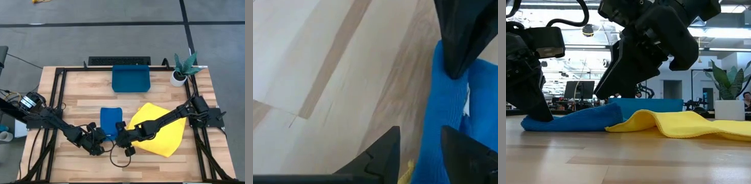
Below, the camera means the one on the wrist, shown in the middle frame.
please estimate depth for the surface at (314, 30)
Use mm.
185 millimetres

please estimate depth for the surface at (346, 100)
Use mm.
162 millimetres

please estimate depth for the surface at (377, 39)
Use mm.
187 millimetres

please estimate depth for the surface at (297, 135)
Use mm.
149 millimetres

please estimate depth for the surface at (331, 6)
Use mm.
197 millimetres

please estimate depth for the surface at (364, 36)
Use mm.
187 millimetres

